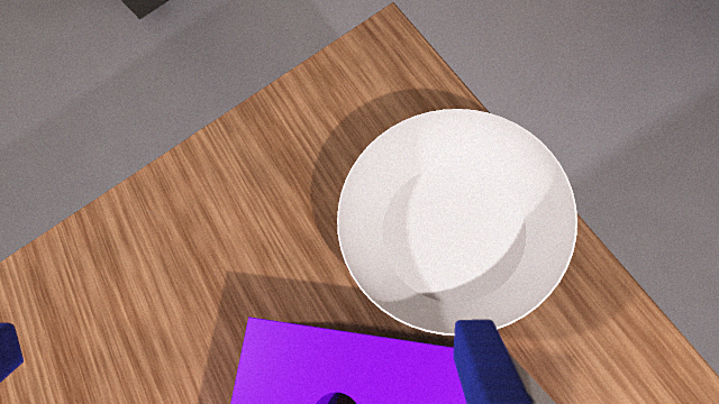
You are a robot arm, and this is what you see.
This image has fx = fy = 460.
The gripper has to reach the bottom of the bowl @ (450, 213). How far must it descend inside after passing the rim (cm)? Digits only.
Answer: 4.5
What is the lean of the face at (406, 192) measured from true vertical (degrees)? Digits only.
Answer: 89
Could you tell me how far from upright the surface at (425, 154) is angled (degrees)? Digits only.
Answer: 39
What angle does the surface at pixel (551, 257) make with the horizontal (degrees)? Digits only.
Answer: 61
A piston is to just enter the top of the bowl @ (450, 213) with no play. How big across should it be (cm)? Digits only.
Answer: 14.9
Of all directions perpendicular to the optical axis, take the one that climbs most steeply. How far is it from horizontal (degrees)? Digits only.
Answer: 21
